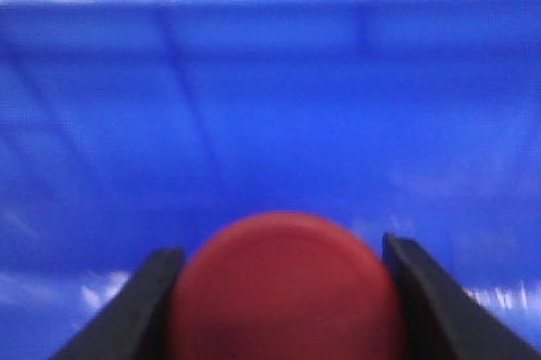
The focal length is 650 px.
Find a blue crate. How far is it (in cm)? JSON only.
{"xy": [58, 122], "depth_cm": 28.9}
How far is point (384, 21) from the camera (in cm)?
22.2
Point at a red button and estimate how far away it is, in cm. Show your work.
Location: (289, 324)
Edge pixels: (169, 330), (404, 330)
Span in the image = 404 - 169 = 235 px
Actual span ~ 3.5 cm
Distance from the camera = focal length * actual span / span in the image = 650 * 3.5 / 235 = 9.7 cm
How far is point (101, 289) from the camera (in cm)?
32.8
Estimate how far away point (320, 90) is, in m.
0.255
